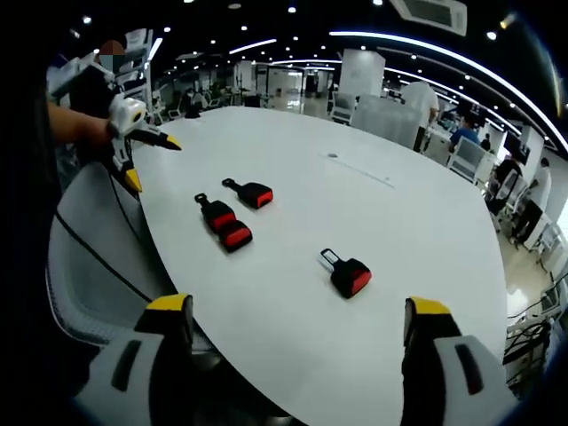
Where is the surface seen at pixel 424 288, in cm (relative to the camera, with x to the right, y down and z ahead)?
(23.5, 12.4, 24.9)

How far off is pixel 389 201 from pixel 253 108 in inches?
61.06

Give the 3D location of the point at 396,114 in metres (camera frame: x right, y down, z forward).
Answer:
(0.678, -0.659, 0.928)

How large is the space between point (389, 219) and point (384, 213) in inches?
0.89

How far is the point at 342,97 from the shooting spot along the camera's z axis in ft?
9.195

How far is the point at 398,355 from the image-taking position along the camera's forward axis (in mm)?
172

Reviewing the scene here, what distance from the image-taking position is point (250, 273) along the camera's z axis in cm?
27.3

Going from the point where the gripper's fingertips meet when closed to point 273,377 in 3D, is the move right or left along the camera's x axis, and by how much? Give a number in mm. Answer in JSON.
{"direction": "left", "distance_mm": 23}

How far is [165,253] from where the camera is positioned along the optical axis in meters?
0.284

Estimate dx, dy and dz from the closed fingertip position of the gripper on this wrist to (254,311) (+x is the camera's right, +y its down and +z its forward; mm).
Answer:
(-52, 64, 101)

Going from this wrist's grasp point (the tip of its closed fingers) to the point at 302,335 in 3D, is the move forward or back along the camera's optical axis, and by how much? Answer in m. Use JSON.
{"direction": "forward", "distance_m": 0.079}

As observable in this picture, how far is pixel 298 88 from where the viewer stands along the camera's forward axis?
5.273 metres

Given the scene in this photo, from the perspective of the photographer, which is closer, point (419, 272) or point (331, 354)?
point (331, 354)

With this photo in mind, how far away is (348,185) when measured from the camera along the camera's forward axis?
0.482 m

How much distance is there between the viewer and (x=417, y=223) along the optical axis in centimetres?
38.2

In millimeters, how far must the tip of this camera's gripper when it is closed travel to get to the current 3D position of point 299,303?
128

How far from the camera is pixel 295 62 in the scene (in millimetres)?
5150

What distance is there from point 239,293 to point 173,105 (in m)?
6.365

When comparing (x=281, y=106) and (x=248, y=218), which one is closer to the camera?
(x=248, y=218)

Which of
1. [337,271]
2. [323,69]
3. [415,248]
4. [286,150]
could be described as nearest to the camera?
[337,271]

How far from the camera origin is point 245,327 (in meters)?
0.208

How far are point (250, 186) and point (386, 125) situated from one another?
3.480 feet

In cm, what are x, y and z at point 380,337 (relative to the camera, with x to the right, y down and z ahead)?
(12.3, 16.3, 19.7)

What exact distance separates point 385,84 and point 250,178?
6175 millimetres

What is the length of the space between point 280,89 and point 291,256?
260.20 inches

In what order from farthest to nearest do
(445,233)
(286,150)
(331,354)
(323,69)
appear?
(323,69), (286,150), (445,233), (331,354)

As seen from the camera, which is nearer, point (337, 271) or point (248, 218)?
point (337, 271)
